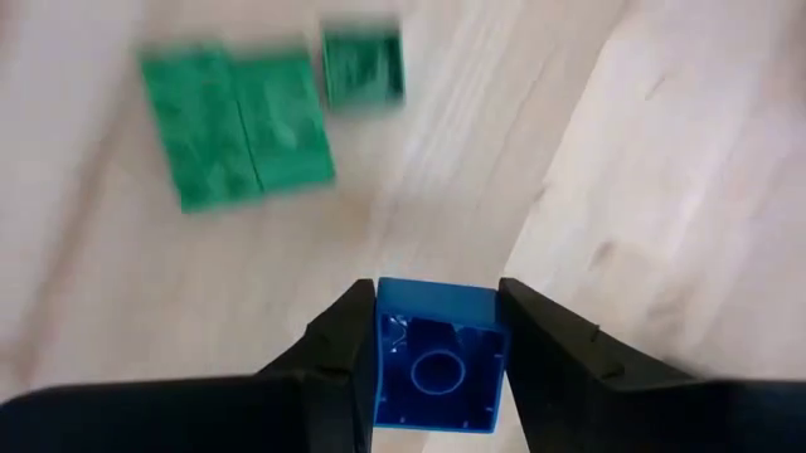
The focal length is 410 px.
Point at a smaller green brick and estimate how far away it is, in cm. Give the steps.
Location: (363, 63)
Edges: (323, 68), (401, 62)
Apparent size = sqrt((401 - 323)^2 + (68 - 62)^2) = 78 px
Physical size: about 3.2 cm
Depth = focal length * physical size / apparent size = 410 * 3.2 / 78 = 16.8 cm
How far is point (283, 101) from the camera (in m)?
0.16
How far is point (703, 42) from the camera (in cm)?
21.4
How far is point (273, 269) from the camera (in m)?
0.19
